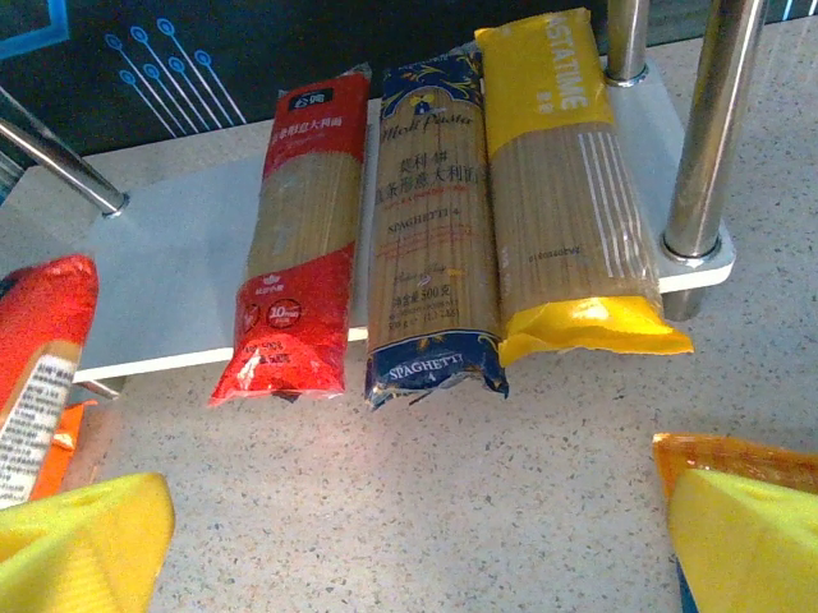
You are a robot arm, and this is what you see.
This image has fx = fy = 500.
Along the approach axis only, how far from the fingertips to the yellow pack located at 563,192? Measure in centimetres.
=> approx. 21.4 centimetres
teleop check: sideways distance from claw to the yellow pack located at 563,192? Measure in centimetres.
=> 8.3 centimetres to the right
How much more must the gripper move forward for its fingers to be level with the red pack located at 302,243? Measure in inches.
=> approx. 9.5 inches
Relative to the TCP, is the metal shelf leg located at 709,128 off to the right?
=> yes
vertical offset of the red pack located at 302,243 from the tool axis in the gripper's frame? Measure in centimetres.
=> 3.1 centimetres down
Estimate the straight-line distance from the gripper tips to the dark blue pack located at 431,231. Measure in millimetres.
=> approx. 218 millimetres
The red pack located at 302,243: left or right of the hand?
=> left
